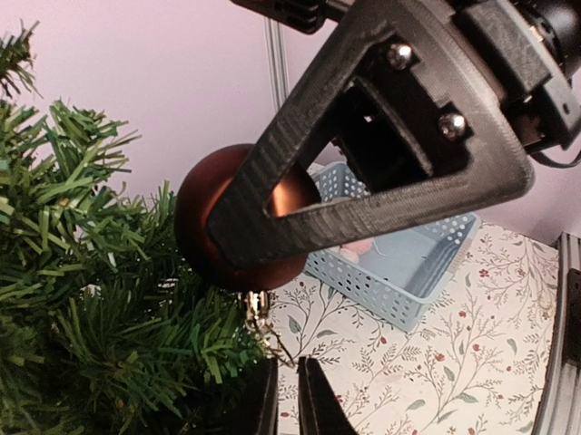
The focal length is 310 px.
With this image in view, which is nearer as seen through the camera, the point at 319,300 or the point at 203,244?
the point at 203,244

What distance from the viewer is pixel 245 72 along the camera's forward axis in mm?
674

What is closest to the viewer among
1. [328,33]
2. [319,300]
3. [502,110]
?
[502,110]

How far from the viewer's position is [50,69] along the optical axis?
0.353 metres

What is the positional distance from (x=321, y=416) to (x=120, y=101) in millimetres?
570

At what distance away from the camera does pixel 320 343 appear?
37.8cm

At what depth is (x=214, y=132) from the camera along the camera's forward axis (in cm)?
67.1

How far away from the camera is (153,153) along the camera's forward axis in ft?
1.861

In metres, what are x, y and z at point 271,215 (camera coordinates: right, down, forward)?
(-0.004, 0.000, 0.075)

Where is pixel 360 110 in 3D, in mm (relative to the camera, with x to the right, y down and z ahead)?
(24, -34, 97)

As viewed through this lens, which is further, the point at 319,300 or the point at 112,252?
the point at 319,300

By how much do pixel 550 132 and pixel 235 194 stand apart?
0.289 ft

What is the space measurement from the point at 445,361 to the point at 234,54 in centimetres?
70.2

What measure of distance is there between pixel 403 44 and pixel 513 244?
0.576 metres

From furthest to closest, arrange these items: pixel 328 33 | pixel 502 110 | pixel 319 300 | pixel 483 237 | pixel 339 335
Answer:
pixel 328 33 → pixel 483 237 → pixel 319 300 → pixel 339 335 → pixel 502 110

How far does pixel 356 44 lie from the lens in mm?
66

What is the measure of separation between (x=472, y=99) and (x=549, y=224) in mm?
661

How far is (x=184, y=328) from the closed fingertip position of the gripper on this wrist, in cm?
3.8

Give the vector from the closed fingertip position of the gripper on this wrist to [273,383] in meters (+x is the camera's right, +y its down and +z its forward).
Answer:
(-0.004, -0.005, -0.018)

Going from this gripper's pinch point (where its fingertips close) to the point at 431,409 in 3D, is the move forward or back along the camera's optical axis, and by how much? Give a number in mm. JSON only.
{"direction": "forward", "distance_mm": 190}

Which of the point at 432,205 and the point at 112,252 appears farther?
the point at 112,252

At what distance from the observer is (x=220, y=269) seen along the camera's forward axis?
0.283 ft

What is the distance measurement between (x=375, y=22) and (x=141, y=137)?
1.860ft

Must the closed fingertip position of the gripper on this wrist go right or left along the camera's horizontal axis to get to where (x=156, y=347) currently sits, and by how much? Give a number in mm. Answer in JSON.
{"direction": "left", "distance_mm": 42}

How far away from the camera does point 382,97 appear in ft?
0.257

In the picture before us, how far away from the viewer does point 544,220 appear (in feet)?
1.620

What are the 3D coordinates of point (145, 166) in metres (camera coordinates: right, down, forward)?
(-0.280, -0.093, 0.563)
